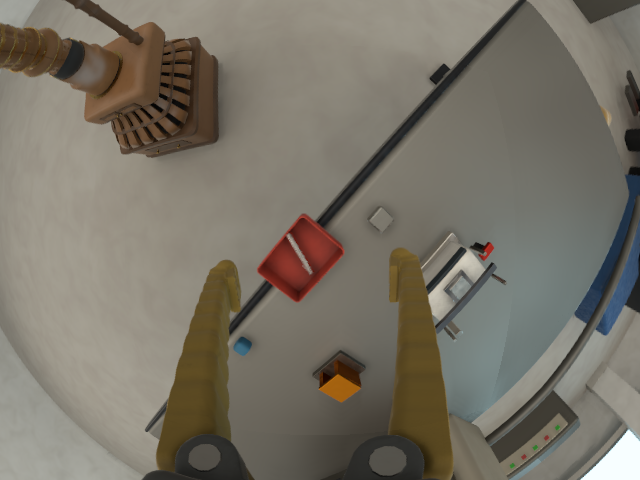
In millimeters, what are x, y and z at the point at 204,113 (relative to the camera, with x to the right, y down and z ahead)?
(-593, -649, 1068)

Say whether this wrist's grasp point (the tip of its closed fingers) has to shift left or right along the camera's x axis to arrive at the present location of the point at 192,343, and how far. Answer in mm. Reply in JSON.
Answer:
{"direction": "left", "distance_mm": 54}

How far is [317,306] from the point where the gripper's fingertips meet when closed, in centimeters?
39.2

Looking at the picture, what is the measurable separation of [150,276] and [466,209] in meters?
1.870

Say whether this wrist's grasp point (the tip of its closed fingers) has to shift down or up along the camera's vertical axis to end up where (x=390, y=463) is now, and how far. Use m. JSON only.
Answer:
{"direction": "down", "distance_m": 0.020}

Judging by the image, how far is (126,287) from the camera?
1506 millimetres

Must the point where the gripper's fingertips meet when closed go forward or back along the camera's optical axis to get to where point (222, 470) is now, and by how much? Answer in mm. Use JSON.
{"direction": "back", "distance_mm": 193}

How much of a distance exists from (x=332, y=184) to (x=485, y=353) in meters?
1.112

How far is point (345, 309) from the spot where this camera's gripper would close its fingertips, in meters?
0.404

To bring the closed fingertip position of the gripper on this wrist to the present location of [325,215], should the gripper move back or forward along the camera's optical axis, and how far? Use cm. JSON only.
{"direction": "forward", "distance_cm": 32.2}

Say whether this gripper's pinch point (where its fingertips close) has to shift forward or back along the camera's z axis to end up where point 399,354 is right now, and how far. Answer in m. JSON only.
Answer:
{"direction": "back", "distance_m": 0.141}

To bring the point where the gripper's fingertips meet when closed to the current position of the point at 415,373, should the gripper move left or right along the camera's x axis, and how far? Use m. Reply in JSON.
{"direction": "right", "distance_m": 0.040}

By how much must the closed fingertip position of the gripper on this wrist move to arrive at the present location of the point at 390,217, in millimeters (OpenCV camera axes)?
(160, -82, 296)

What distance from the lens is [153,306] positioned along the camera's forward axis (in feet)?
5.043

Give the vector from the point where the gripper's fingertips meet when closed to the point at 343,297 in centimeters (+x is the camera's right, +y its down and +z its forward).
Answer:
(6.4, 10.8, 36.4)

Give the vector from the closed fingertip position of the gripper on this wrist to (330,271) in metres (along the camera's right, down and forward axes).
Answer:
(0.031, 0.042, 0.349)

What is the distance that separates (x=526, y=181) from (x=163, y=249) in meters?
1.896

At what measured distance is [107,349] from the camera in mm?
1662

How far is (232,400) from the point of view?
0.682 m

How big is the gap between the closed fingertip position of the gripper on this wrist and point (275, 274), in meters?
0.361
